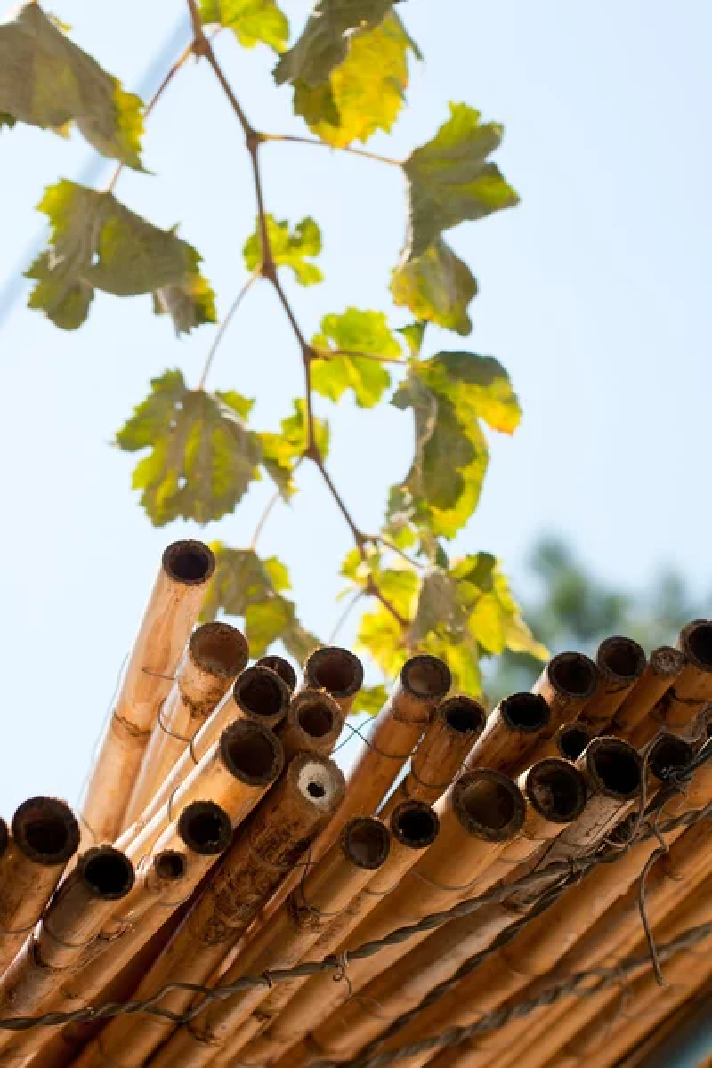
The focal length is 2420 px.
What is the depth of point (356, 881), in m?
0.968
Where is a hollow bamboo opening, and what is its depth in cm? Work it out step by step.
Pixel: (488, 805)
Opposite edges: (461, 776), (517, 832)
Span in the image = sqrt((517 - 461)^2 + (832 - 776)^2) = 79 px
Physical span: about 3.2 cm
Depth = focal length * physical span / span in the image = 2420 * 3.2 / 79 = 98.0 cm
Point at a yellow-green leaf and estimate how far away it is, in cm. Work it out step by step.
Pixel: (289, 248)
Opposite edges: (248, 239), (317, 255)
Span in the image = sqrt((317 - 248)^2 + (255 - 239)^2) = 71 px
Physical span: about 5.0 cm
Depth = focal length * physical span / span in the image = 2420 * 5.0 / 71 = 170.4 cm
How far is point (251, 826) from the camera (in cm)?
97.7
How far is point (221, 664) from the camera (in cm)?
103.8
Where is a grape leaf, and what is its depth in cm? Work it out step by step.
Pixel: (113, 260)
Opposite edges: (50, 239), (210, 294)
Span in the image = sqrt((210 - 50)^2 + (294 - 239)^2) = 169 px
Physical span: about 9.7 cm
Depth = focal length * physical span / span in the image = 2420 * 9.7 / 169 = 138.9 cm
